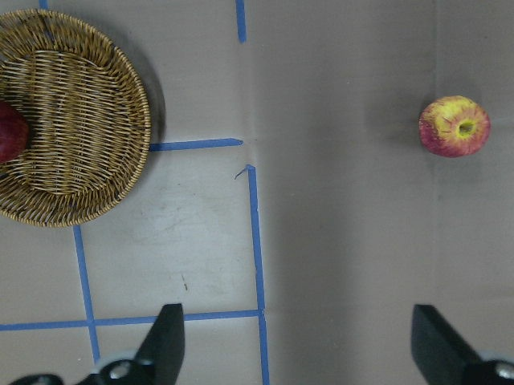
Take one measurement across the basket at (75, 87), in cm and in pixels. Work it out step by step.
Real size ≈ 23.6 cm
Edges: (75, 18), (75, 224)
Apparent size = 224 - 18 = 206 px
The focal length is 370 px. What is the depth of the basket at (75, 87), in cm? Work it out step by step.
Distance from the camera = focal length · real size / apparent size = 370 · 23.6 / 206 = 42.4 cm
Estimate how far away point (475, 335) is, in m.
0.520
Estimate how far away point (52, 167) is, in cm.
47.2
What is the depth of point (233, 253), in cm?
49.8
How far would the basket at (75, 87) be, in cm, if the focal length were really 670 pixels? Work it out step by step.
Distance from the camera = focal length · real size / apparent size = 670 · 23.6 / 206 = 76.8 cm
